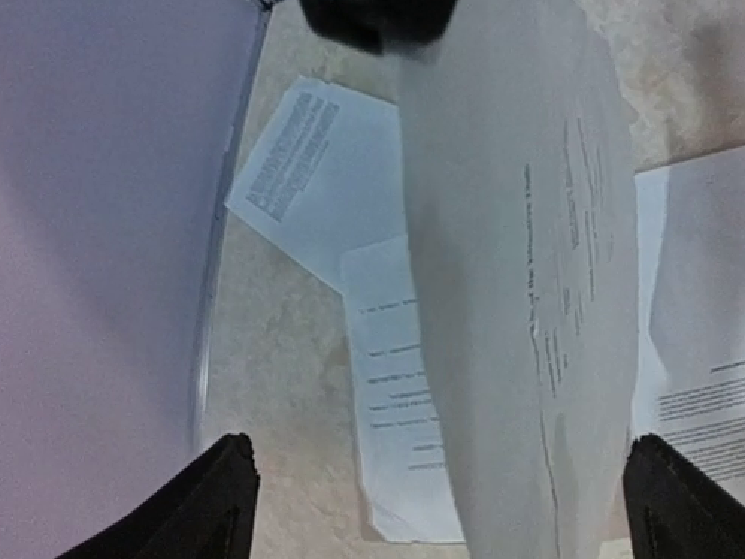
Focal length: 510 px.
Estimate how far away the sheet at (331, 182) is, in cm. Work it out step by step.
Real span ≈ 20.7 cm
Edge pixels: (290, 254), (380, 101)
Span in the image = sqrt((380 - 290)^2 + (254 - 101)^2) = 178 px
Depth = focal length * real span / span in the image = 510 * 20.7 / 178 = 59.3 cm
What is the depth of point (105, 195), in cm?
52.2
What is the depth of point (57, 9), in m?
0.466
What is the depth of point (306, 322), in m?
0.529
